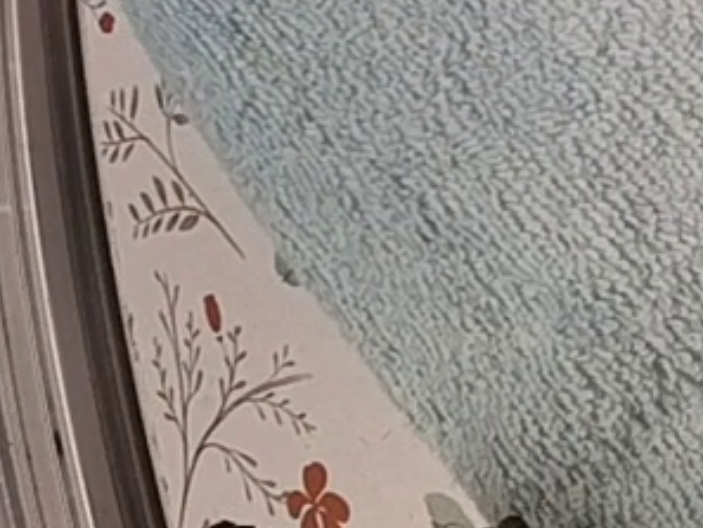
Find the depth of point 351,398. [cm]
Point 351,398 sits about 14.8cm away.
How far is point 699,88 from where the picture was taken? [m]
Estimated at 0.089m.
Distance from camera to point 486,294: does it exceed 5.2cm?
Yes.
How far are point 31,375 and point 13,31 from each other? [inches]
roughly 4.6in
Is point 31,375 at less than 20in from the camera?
Yes.
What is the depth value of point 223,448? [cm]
Somewhere near 17.8cm.
